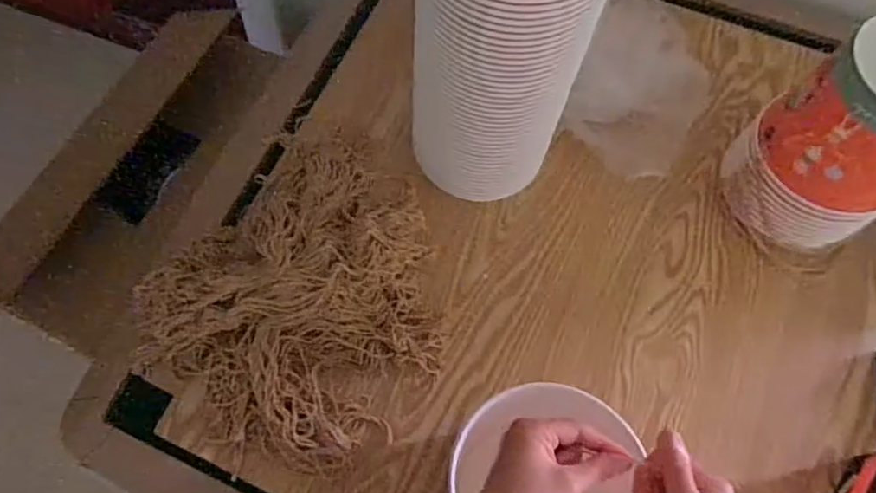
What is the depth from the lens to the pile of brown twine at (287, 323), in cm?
65.8
